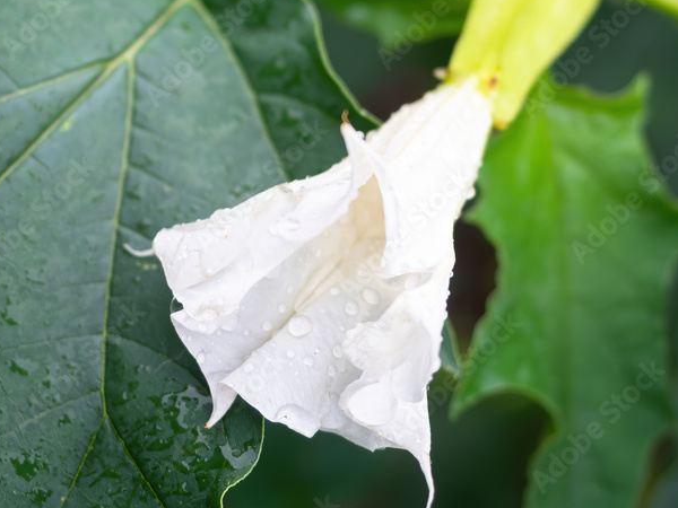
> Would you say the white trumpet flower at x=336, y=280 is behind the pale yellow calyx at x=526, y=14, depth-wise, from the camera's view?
No.
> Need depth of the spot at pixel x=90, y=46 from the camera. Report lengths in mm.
221 mm.
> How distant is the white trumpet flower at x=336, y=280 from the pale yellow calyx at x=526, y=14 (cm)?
5.7 cm.
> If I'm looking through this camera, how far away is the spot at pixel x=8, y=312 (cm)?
20.5 cm.
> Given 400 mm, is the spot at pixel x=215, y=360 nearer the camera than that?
Yes.
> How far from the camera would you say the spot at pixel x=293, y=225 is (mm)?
196 mm.
